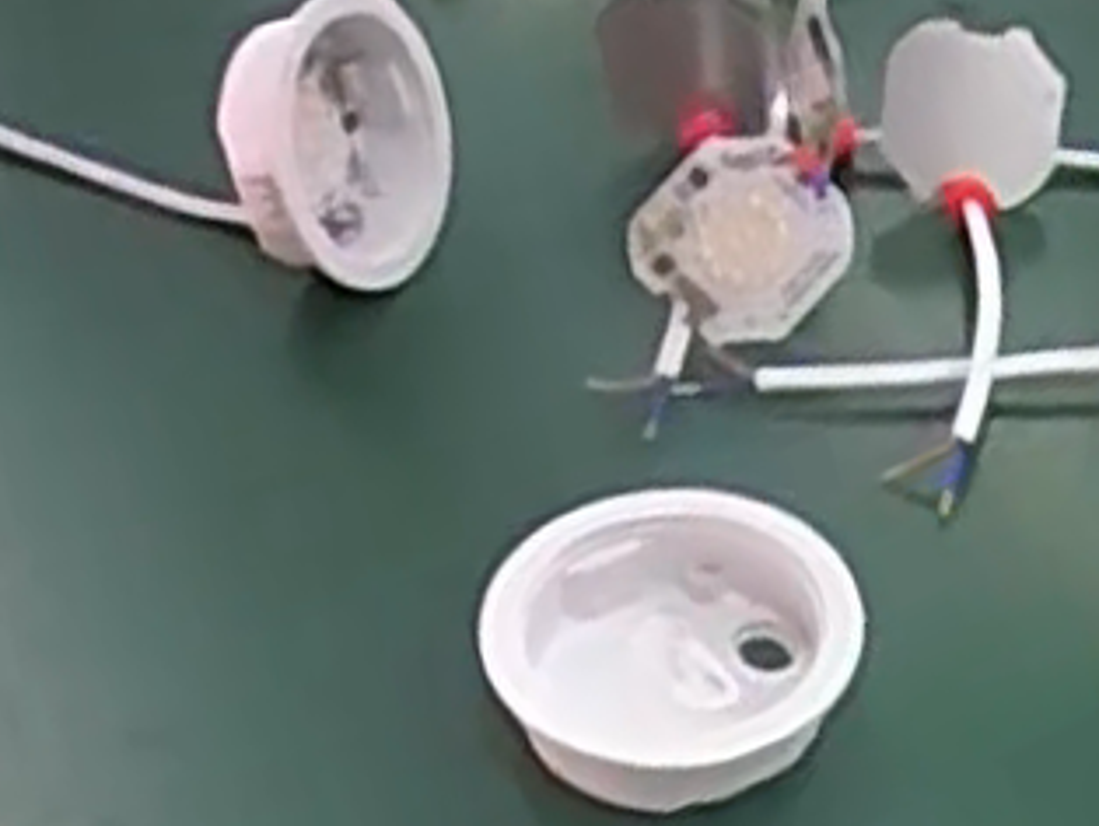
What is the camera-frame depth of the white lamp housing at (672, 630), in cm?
45.2
